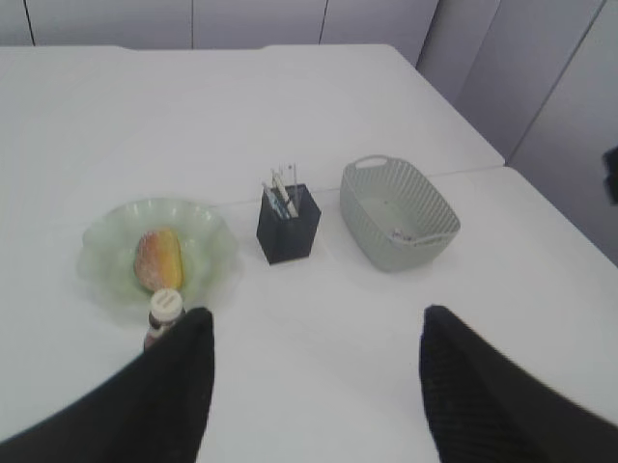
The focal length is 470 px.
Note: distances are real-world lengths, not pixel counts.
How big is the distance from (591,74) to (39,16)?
1.307m

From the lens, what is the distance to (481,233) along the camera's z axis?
91.4cm

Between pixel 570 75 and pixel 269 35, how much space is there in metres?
0.812

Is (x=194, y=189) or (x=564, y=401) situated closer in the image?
(x=564, y=401)

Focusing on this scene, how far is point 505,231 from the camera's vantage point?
93.0 cm

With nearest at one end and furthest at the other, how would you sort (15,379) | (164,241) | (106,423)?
(106,423) < (15,379) < (164,241)

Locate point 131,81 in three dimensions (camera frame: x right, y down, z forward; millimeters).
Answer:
(-401, -304, 1078)

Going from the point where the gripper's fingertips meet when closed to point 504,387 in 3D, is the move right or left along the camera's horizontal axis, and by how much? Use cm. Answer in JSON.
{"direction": "right", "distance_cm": 3.1}

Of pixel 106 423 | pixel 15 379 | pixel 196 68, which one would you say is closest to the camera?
pixel 106 423

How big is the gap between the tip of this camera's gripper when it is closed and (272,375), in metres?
0.550

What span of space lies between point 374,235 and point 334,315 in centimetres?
14.3

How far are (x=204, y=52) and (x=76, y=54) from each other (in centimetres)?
29.7

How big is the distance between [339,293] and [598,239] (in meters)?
0.760

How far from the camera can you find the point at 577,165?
3.837 feet

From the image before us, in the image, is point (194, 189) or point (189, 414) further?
point (194, 189)

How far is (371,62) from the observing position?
1348 millimetres

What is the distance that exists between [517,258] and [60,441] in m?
0.917

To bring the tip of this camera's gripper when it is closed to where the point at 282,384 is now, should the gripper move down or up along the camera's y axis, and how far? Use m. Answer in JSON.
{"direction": "down", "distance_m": 0.191}

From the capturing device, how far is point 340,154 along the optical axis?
1023mm

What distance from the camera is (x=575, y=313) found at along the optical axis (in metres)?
0.810

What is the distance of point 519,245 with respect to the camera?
0.909 metres

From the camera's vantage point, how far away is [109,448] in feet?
0.210

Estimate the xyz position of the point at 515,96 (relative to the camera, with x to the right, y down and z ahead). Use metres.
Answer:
(0.570, -0.332, 1.330)

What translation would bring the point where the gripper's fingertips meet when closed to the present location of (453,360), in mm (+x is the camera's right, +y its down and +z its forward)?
(27, -3, -24)

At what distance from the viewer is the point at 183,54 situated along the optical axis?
1.205 meters

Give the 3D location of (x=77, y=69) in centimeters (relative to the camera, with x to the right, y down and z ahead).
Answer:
(-51.9, -32.8, 107.2)

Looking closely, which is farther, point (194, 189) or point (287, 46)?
point (287, 46)
